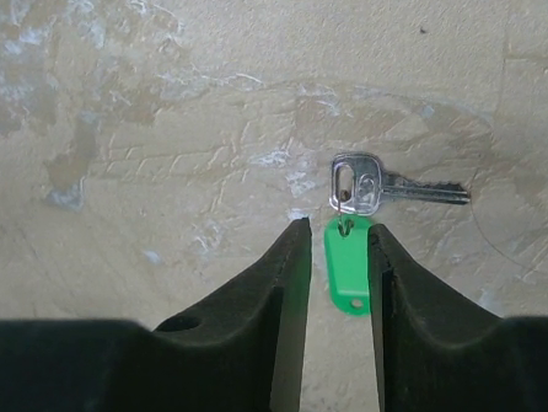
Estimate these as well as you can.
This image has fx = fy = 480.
- Using the usual image convention with the origin at the top-left corner, which has a greater row index: the key at <363, 185> or the green tag at <347, 252>? Return JSON.
- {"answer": "the green tag"}
- Would the key at <363, 185> have to move rightward in the picture to reach its centre? Return JSON.
- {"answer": "no"}
